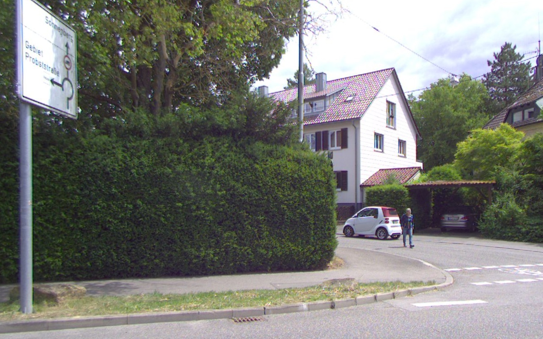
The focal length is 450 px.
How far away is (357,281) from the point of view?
8.95m

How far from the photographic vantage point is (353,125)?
30932 mm

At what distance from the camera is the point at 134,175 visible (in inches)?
409

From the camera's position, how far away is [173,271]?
10.6m

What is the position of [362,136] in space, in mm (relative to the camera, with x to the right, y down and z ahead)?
(6359, -2243, 31319)

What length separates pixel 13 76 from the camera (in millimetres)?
6572

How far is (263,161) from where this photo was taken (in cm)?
1138

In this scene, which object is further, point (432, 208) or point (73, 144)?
point (432, 208)

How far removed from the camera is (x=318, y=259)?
1160 cm

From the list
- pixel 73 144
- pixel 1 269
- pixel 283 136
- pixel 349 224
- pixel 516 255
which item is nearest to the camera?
pixel 1 269

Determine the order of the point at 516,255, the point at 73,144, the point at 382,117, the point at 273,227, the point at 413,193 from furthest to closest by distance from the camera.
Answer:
1. the point at 382,117
2. the point at 413,193
3. the point at 516,255
4. the point at 273,227
5. the point at 73,144

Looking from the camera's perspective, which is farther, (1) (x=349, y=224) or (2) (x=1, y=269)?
(1) (x=349, y=224)

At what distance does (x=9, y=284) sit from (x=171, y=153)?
429cm

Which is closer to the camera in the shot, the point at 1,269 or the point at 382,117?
the point at 1,269

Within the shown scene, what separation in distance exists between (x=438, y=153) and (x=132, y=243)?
49.9 m

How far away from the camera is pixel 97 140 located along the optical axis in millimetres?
10485

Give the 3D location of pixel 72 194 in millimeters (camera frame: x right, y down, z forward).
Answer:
(-4418, 536, 9982)

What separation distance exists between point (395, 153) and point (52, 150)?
29450 mm

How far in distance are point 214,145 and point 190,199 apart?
4.94ft

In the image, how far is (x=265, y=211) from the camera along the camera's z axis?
439 inches

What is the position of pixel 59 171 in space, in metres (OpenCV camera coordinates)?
(-4.67, 0.05, 9.97)

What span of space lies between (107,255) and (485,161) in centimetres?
2138

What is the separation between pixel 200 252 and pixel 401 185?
53.0ft
